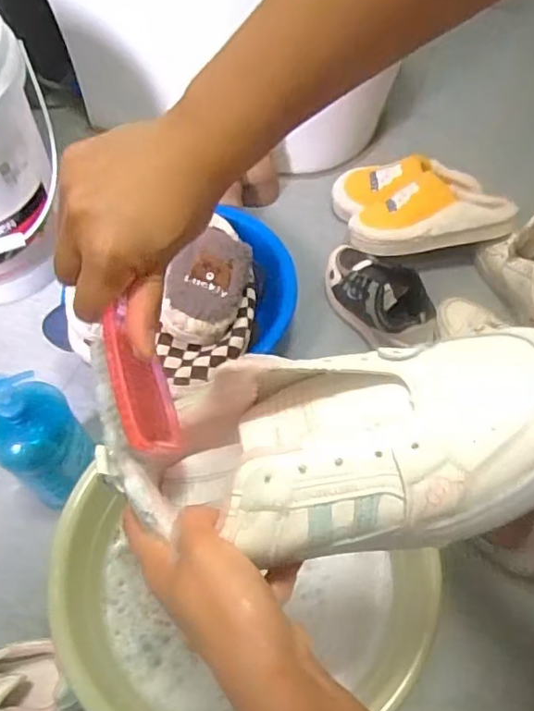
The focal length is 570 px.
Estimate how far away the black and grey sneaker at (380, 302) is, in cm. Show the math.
Edge pixels: (326, 296), (429, 296)
Physical size parallel to the image plane: about 15.8 cm
Size in the image = 429 - 326 = 103 px
Distance = focal length * physical size / size in the image = 570 * 15.8 / 103 = 87.4 cm
